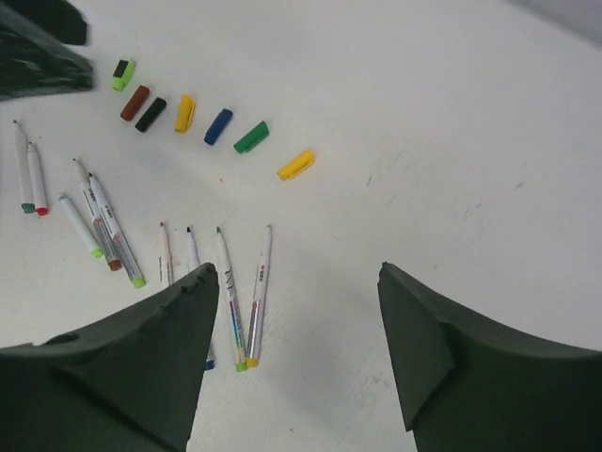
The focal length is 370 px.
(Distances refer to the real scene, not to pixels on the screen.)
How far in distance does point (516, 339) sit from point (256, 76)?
1.305ft

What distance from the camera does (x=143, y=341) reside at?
0.273 feet

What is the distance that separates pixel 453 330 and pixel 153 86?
0.425 meters

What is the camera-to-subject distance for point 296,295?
344mm

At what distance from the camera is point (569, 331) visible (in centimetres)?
33.0

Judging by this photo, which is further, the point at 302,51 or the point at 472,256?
the point at 302,51

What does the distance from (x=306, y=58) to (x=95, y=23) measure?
10.20 inches

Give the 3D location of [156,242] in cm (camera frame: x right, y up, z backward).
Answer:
(-14.4, -1.4, -36.0)

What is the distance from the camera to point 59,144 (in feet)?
1.283

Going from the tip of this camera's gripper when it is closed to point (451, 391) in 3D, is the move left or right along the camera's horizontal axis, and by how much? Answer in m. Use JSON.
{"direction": "right", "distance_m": 0.036}

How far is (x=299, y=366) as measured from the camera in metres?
0.327

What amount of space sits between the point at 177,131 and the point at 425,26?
12.18 inches

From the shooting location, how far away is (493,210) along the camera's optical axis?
0.362m

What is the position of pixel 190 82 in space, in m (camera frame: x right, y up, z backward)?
(-0.126, 0.164, -0.409)

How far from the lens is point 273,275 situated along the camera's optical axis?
13.76 inches

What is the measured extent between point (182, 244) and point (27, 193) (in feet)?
0.557

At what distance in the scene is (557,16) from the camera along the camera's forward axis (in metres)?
0.433

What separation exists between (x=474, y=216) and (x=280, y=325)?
21.7cm

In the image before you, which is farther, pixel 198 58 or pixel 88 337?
pixel 198 58

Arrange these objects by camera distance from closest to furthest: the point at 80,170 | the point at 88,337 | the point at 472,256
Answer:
the point at 88,337
the point at 472,256
the point at 80,170

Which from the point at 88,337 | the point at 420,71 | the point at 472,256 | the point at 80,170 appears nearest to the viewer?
the point at 88,337

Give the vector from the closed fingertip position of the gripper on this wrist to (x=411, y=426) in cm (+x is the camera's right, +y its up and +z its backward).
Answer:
(3.6, -4.5, 3.5)

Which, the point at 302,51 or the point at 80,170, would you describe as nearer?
the point at 80,170

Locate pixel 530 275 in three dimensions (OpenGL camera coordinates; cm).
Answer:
(21.6, -4.4, -34.4)

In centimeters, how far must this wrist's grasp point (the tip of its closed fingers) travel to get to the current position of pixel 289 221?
21.6

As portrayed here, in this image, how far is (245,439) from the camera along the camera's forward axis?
312 mm

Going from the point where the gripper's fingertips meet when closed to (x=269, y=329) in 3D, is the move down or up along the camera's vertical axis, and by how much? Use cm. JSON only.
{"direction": "down", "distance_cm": 7.5}
